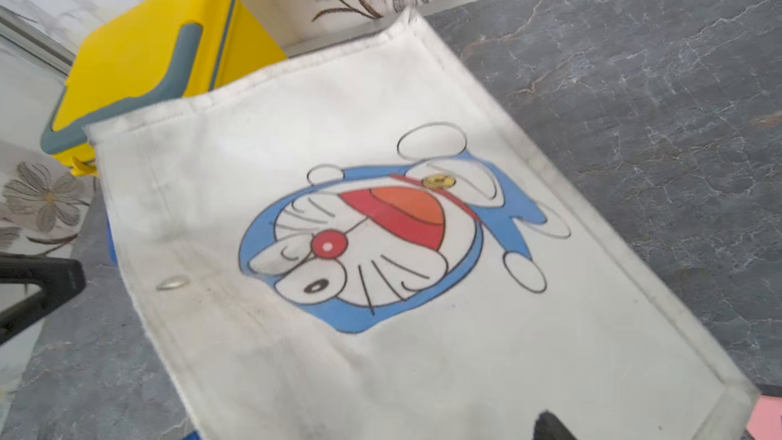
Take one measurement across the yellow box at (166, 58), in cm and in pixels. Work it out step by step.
Actual size ≈ 24.1 cm
Opposite edges: (42, 135), (246, 10)
Apparent size = √((246 - 42)² + (135 - 10)²) = 239 px
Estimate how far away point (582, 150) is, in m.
0.300
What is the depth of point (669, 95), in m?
0.286
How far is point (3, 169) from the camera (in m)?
0.594
